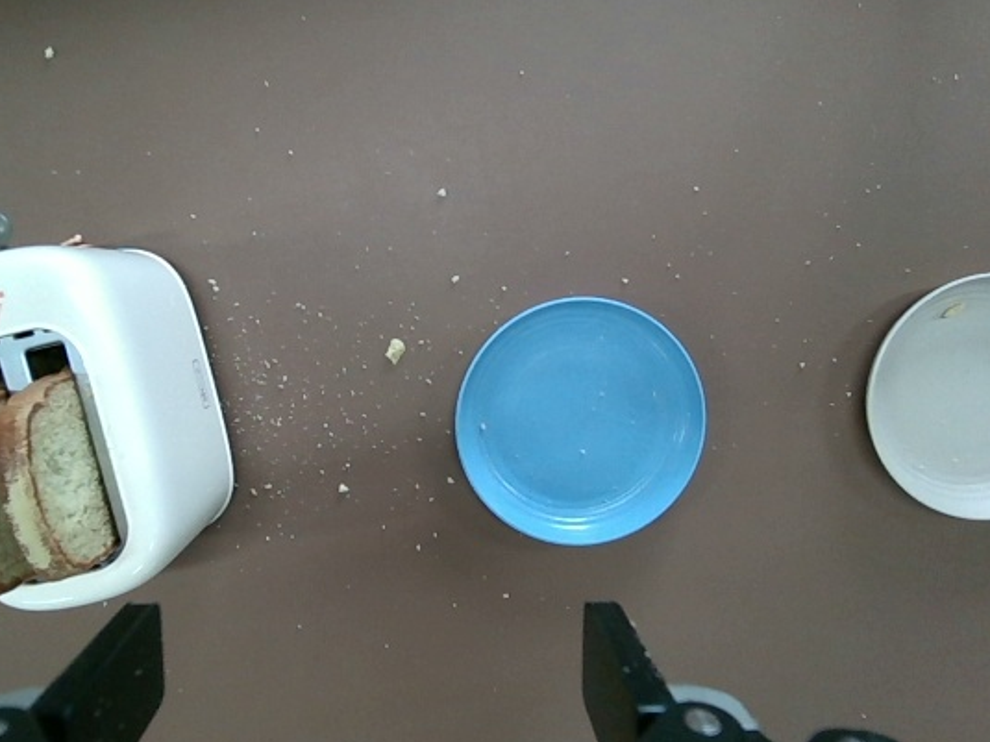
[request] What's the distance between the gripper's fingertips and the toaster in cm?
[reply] The separation between the fingertips and the toaster measures 35.4 cm.
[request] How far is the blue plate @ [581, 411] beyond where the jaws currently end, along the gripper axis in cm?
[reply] In the gripper's forward direction, the gap from the tips to the blue plate measures 41.5 cm.
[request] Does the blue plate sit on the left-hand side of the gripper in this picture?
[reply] No
